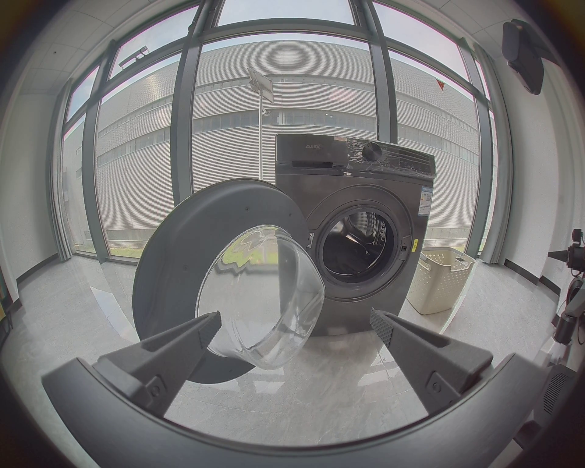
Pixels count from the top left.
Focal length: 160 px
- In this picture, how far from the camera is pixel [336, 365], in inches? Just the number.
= 21
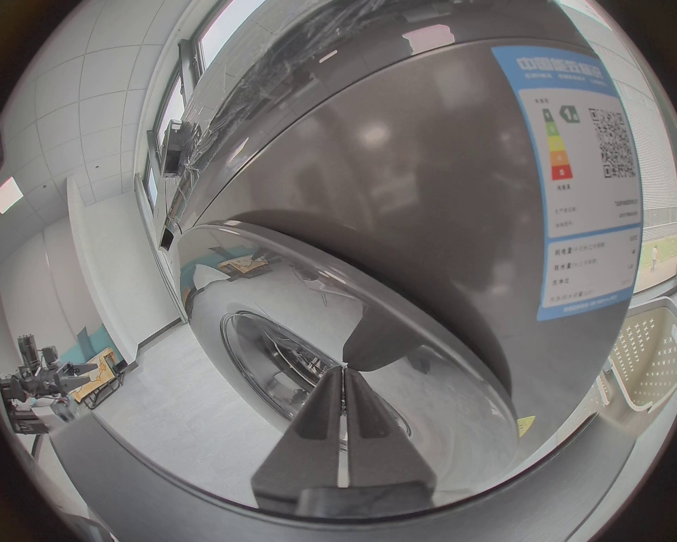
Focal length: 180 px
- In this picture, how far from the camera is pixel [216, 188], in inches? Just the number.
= 4
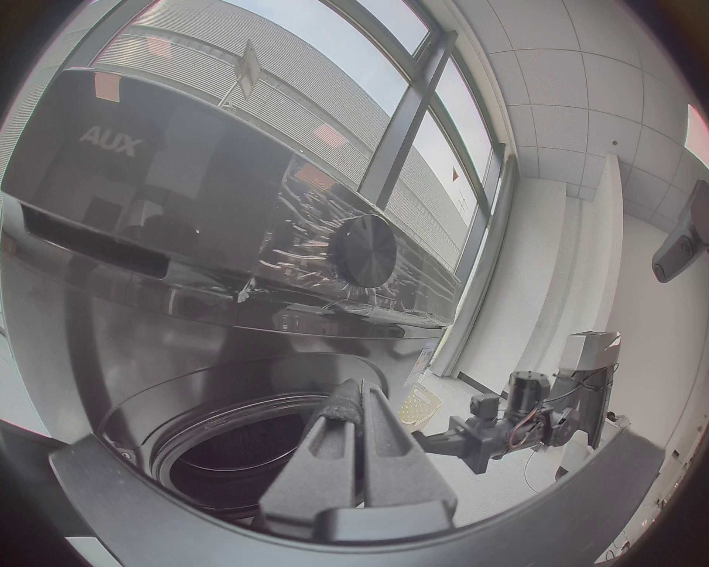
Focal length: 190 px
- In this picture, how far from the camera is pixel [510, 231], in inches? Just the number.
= 74
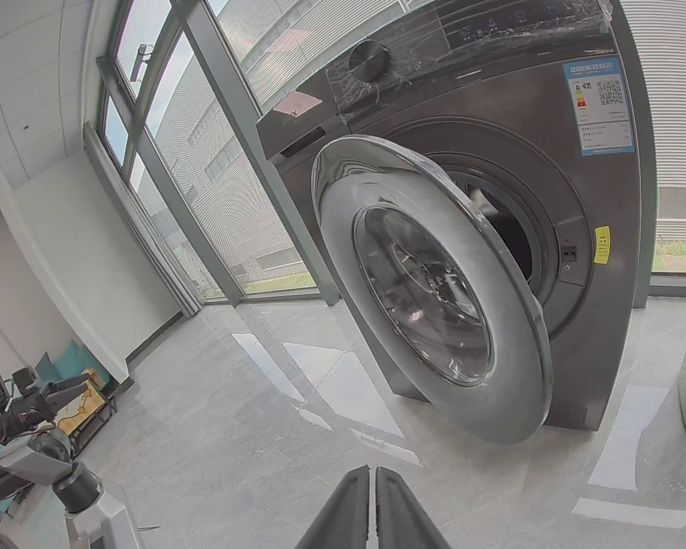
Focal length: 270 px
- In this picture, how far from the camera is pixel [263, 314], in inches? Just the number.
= 83
